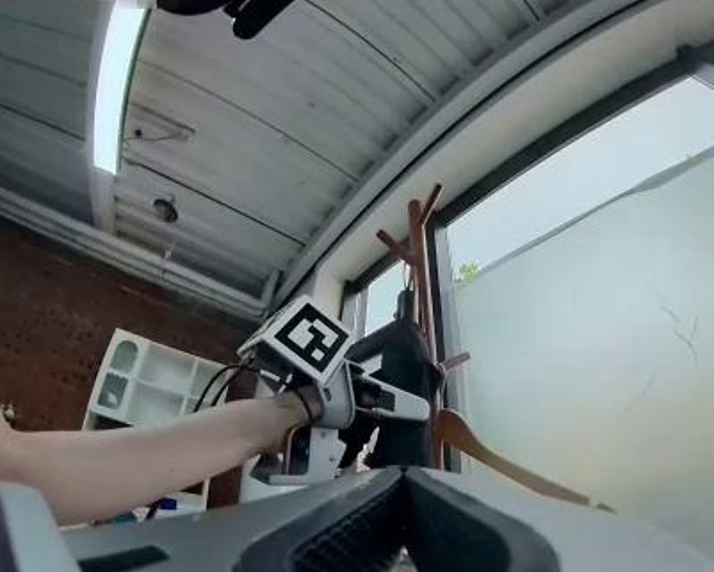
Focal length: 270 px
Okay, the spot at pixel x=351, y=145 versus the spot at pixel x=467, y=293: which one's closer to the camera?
the spot at pixel x=467, y=293
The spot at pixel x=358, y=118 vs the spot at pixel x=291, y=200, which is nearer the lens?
the spot at pixel x=358, y=118
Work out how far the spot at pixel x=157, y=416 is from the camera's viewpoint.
1.66 m
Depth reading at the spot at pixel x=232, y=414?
0.18 m
